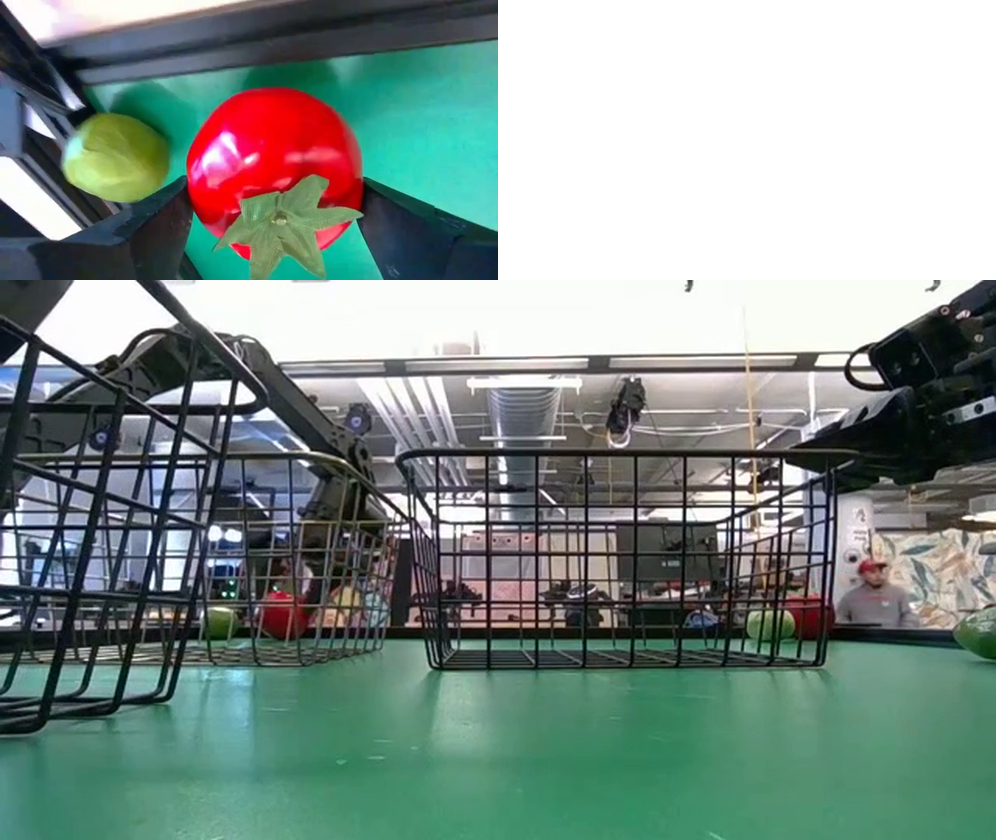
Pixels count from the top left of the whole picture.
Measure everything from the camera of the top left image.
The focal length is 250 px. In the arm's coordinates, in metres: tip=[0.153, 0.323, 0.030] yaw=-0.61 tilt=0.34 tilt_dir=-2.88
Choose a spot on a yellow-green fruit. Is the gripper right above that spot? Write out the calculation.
Yellow-green fruit: at (117, 156)
Where the gripper would land: (274, 186)
Gap right in the picture ≈ -0.075 m
Gap up in the picture ≈ 0.005 m
Picture right, in the arm's axes = (cos(yaw), sin(yaw)) = (cos(-0.61), sin(-0.61)) = (0.820, -0.573)
Picture up, in the arm's axes = (-sin(yaw), cos(yaw)) = (0.573, 0.820)
Move = gap right · picture right + gap up · picture up = -0.075 · (0.820, -0.573) + 0.005 · (0.573, 0.820) = (-0.059, 0.047) m
Goal = tip + move = (0.153, 0.323) + (-0.059, 0.047) = (0.094, 0.370) m
Distance to move = √((-0.059)² + 0.047²) = 0.075 m
Lined up (within 0.02 m)? 0.075 ≥ 0.02, so no
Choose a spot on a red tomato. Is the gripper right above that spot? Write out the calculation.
Red tomato: at (272, 166)
Where the gripper would land: (274, 186)
Gap right in the picture ≈ 0.001 m
Gap up in the picture ≈ 0.027 m
Picture right, in the arm's axes = (cos(yaw), sin(yaw)) = (cos(-0.61), sin(-0.61)) = (0.820, -0.573)
Picture up, in the arm's axes = (-sin(yaw), cos(yaw)) = (0.573, 0.820)
Move = gap right · picture right + gap up · picture up = 0.001 · (0.820, -0.573) + 0.027 · (0.573, 0.820) = (0.016, 0.022) m
Goal = tip + move = (0.153, 0.323) + (0.016, 0.022) = (0.169, 0.345) m
Distance to move = √(0.016² + 0.022²) = 0.027 m
Lined up (within 0.02 m)? 0.027 ≥ 0.02, so no
